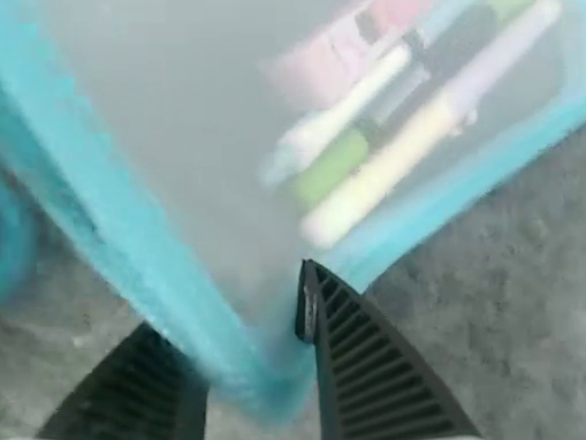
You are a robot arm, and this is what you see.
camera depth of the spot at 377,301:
7 inches
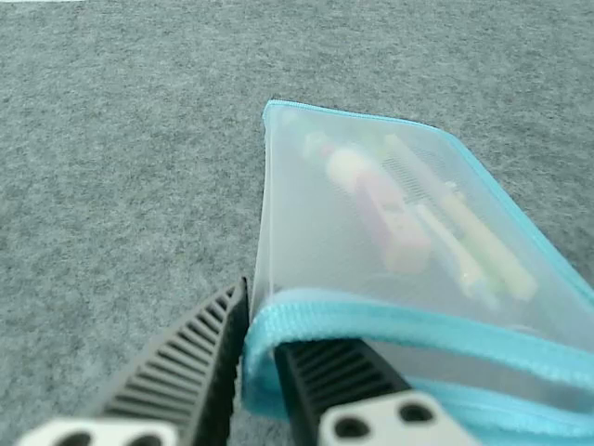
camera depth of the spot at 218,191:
9 inches
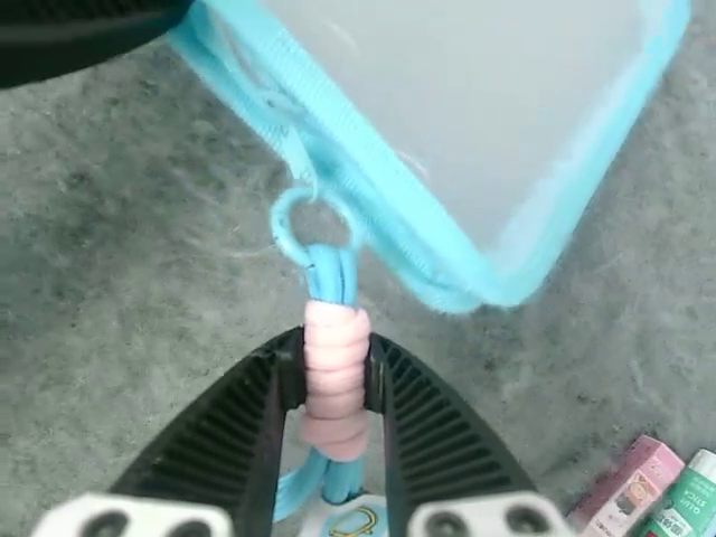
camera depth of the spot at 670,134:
10 inches
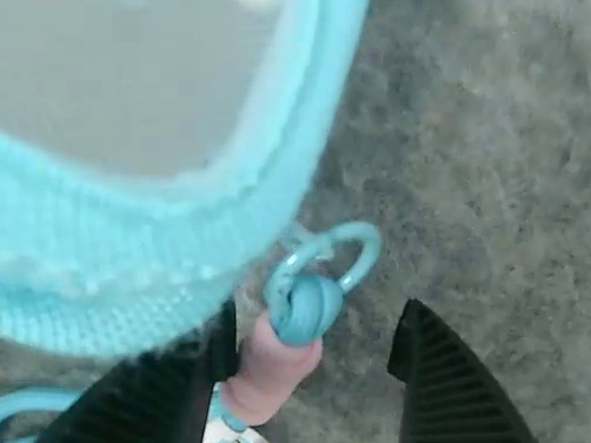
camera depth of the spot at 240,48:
6 inches
